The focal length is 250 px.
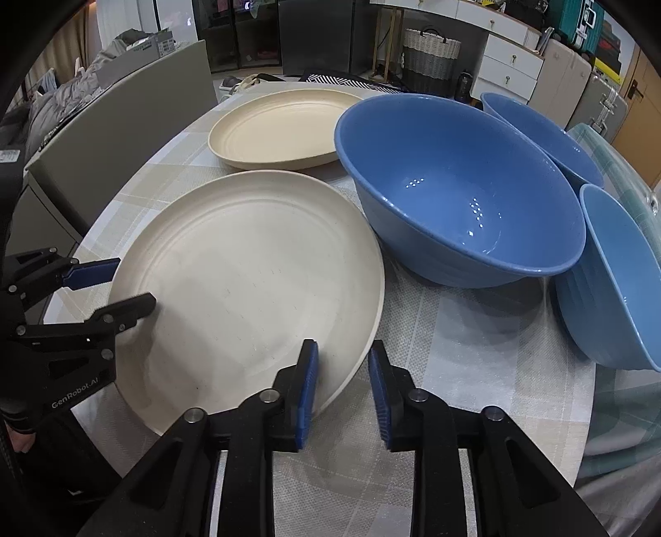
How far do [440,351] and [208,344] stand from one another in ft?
0.499

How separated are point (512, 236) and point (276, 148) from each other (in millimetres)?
251

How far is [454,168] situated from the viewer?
0.185 meters

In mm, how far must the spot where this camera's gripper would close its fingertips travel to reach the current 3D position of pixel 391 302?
57

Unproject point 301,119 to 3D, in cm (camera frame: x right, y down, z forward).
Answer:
(-5.4, -22.4, 28.4)

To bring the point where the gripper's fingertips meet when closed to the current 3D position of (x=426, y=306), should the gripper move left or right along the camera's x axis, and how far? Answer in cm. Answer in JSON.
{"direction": "right", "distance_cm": 5.7}

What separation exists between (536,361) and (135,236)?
0.385m

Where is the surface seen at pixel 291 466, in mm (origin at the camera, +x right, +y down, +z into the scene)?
(-30, 106, 119)

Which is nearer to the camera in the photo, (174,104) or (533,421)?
(533,421)

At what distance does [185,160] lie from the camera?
24.8 cm

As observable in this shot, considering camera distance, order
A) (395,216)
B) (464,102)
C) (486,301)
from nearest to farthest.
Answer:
(395,216) < (486,301) < (464,102)

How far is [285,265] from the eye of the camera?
0.171 metres

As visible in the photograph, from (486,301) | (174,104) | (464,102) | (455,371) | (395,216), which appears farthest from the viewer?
(464,102)

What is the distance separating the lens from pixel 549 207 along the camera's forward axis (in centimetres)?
13.0

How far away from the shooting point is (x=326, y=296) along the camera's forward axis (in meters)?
0.157

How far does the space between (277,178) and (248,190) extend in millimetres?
27

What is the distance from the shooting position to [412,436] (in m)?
0.064

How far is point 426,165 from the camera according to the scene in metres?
0.186

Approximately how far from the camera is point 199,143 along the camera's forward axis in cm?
26.6

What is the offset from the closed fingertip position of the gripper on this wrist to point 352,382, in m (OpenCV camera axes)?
(0.005, 0.021, 0.014)

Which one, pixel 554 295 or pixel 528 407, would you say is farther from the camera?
pixel 554 295

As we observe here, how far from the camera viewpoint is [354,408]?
0.451 feet

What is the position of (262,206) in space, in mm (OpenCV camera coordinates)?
(-64, -63, 190)

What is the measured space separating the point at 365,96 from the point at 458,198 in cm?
28.7

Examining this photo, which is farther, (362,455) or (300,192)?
(300,192)

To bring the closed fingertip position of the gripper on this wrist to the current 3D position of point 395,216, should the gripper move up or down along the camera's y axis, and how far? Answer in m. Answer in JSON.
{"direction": "up", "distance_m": 0.064}
